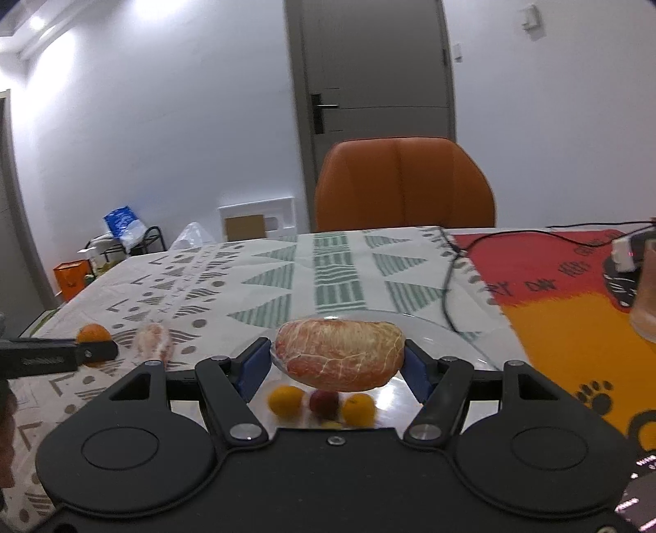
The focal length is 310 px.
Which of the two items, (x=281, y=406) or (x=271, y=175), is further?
(x=271, y=175)

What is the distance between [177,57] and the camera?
1290 millimetres

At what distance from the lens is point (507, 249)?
17.18 inches

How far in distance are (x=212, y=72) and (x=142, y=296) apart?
1559 mm

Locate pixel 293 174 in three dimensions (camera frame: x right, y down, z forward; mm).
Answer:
(-242, -532, 1638)

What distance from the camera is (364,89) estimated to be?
143.2 cm

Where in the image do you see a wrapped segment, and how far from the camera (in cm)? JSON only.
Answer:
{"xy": [153, 341], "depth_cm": 27.3}

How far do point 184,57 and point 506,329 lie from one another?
6.454 feet

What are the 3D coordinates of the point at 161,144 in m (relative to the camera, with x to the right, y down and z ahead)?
(-1.069, -0.768, 1.526)

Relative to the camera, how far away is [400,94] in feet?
4.710

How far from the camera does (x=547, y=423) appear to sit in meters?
0.050

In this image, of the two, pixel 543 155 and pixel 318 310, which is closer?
pixel 318 310

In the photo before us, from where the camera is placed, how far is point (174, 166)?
1.594 metres

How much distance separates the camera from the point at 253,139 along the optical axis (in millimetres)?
1547

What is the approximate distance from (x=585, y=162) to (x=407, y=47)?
1.202m

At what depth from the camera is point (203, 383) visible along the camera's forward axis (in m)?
0.075

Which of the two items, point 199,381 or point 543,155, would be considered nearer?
point 199,381

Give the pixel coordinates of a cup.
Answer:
(645,295)

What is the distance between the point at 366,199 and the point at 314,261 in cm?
36.2

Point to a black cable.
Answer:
(445, 295)
